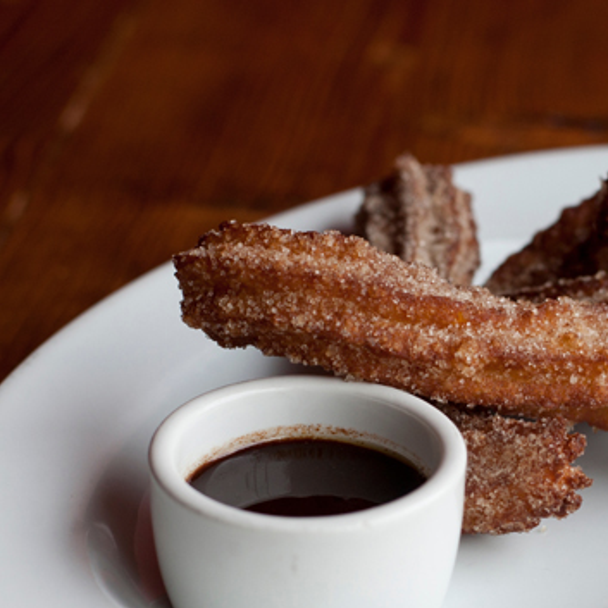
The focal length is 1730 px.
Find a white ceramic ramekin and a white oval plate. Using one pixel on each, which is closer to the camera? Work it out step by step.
White ceramic ramekin: at (305, 555), depth ≈ 35.2 cm
White oval plate: at (508, 595), depth ≈ 40.4 cm
Compare the depths: 35.2 < 40.4
Answer: white ceramic ramekin
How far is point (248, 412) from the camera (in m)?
0.393
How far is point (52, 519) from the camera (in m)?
0.393
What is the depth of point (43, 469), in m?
0.407
